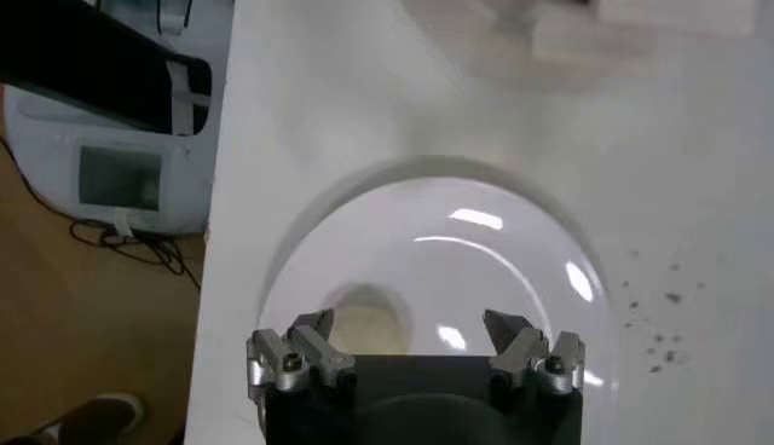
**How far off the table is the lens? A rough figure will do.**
0.36 m

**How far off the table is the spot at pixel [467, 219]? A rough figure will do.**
0.02 m

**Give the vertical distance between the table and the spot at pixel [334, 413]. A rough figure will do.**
0.25 m

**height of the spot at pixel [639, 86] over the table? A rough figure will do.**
0.00 m

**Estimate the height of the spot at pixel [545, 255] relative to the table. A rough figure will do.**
0.02 m

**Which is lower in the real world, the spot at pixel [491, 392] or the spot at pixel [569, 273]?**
The spot at pixel [569, 273]

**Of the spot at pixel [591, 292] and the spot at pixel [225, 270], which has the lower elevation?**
The spot at pixel [225, 270]

